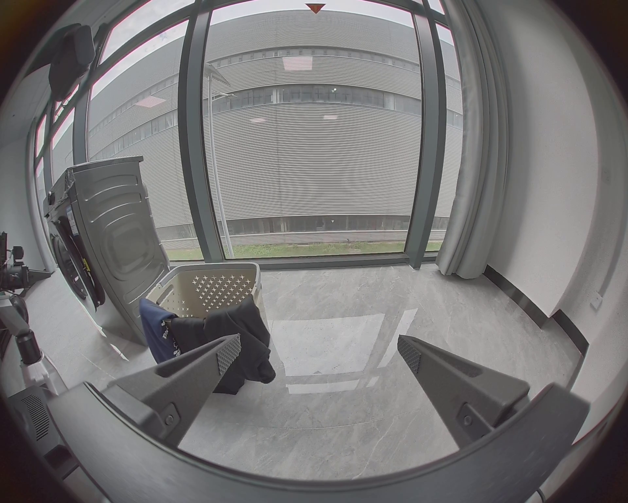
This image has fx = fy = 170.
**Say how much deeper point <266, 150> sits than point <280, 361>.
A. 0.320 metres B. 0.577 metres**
A

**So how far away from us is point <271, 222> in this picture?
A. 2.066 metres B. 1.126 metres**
B

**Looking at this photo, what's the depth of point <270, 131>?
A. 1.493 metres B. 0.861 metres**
B

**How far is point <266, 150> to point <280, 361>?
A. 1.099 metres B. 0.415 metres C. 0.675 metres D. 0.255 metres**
A

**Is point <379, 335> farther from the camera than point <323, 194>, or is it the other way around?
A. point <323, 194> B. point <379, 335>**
A

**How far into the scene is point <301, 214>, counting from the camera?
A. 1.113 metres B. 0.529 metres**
A

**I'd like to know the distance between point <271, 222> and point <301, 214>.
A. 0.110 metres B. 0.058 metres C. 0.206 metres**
C

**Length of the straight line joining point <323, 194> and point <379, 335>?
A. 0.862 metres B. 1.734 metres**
A

